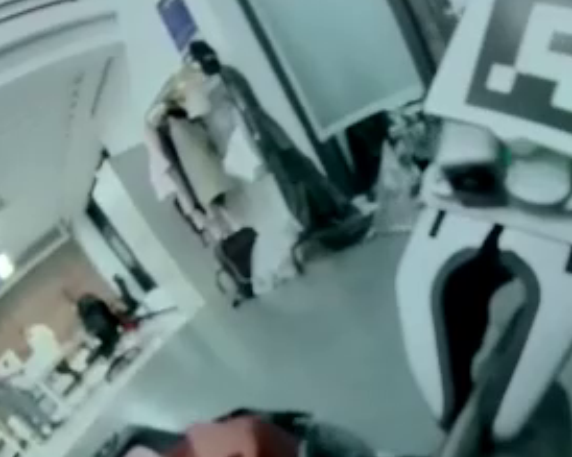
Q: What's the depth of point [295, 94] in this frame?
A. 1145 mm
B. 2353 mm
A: B
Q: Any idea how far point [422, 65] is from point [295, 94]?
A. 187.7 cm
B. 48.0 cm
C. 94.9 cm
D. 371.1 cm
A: C
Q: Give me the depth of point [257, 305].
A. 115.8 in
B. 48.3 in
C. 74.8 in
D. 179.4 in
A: C
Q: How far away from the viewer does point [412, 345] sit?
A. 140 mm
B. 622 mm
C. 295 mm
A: A
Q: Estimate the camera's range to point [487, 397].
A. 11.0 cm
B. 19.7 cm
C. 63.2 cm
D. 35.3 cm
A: A
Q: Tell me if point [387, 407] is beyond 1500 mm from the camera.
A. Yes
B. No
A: B
